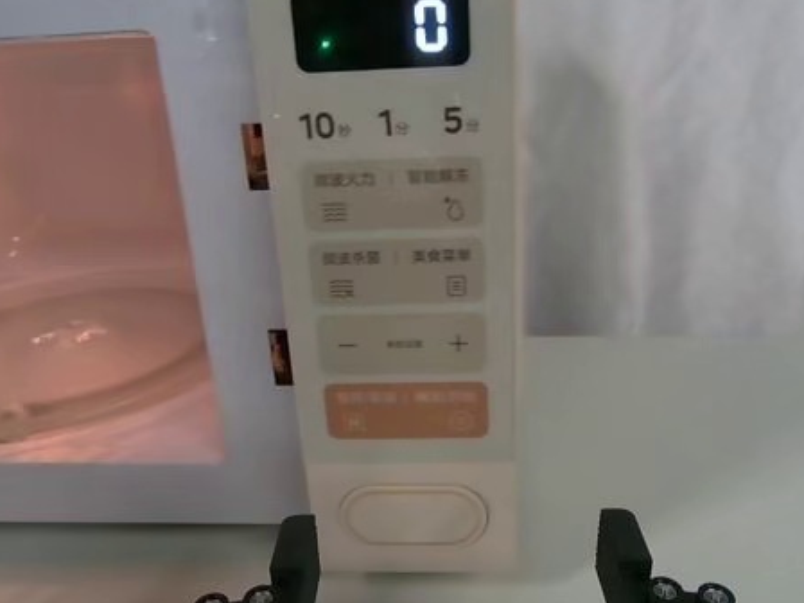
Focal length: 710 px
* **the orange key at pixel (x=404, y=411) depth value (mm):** 256
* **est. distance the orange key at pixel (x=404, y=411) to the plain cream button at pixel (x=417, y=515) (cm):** 4.7
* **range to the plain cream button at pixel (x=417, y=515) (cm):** 27.3
